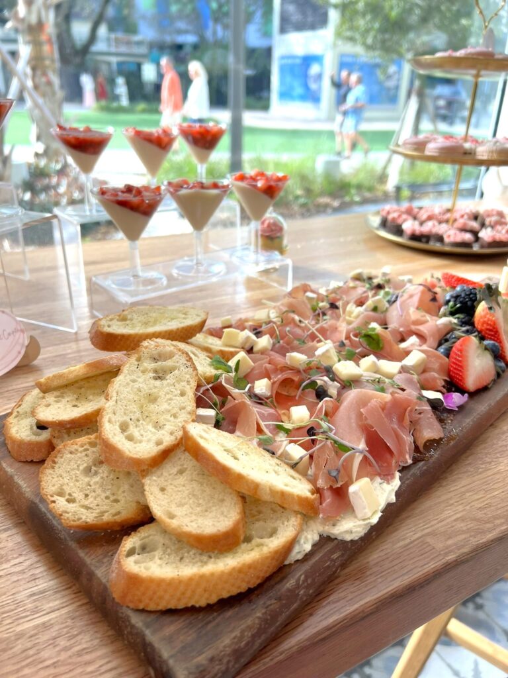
Check whether the width of the fresh strawberry at <471, 365> is under 7 cm. True or false?

true

Ignore everything else; how wide is the sliced baguette at <198, 570>?

That'd be about 4.8 cm.

Which sits closer to the camera, the brie cheese cube at <363, 498> or the fresh strawberry at <471, 365>, in this frame?

The brie cheese cube is closer to the camera.

